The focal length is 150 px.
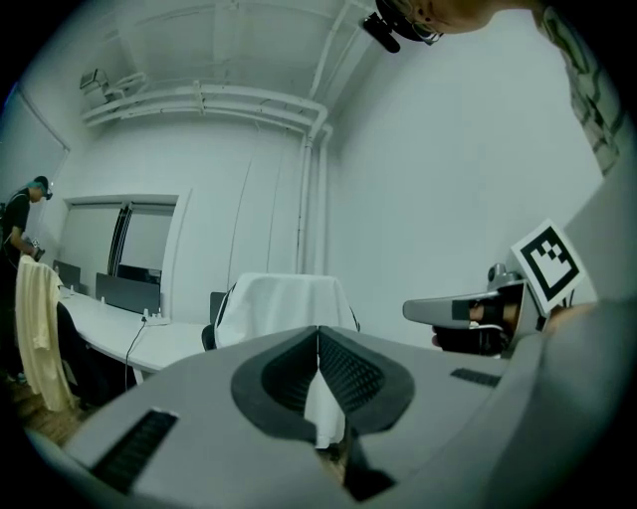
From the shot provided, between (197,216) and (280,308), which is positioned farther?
(197,216)

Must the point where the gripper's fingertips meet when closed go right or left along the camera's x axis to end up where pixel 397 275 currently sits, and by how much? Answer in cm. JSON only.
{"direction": "right", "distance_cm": 47.2}

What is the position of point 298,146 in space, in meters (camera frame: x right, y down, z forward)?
(-0.225, -1.204, 1.477)

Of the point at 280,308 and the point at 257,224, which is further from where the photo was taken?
the point at 257,224

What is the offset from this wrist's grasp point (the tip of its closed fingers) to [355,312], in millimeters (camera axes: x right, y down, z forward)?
(301, 434, 1055)

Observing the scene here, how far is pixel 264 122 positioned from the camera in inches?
53.94

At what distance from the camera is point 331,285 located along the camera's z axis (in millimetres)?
394

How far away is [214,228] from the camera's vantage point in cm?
107.3

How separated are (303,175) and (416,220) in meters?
1.093

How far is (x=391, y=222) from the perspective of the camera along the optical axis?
0.916m

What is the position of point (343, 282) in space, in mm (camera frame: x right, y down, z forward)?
(240, 276, 1375)

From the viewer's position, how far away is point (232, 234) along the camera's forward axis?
112.1 cm

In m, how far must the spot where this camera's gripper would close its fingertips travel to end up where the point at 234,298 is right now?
0.301

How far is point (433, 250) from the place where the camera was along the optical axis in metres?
0.644

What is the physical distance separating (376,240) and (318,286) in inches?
31.68

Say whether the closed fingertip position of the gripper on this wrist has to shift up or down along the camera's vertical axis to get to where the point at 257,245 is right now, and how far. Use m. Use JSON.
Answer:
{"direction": "up", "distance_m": 0.122}

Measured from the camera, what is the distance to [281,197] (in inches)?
51.89

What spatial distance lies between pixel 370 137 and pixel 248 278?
4.922 feet

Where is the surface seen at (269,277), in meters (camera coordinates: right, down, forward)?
(-0.116, 0.059, 0.346)

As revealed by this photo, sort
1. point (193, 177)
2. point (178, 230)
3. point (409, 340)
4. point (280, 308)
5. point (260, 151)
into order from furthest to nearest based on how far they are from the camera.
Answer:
point (260, 151), point (193, 177), point (178, 230), point (409, 340), point (280, 308)

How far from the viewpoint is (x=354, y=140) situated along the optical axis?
1.360 m

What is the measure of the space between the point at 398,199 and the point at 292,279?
87.7cm

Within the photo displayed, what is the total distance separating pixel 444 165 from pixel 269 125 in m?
1.798

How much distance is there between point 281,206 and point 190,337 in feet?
3.923

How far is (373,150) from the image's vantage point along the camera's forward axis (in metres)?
1.091

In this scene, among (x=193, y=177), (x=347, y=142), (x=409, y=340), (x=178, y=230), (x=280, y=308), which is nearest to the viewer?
(x=280, y=308)
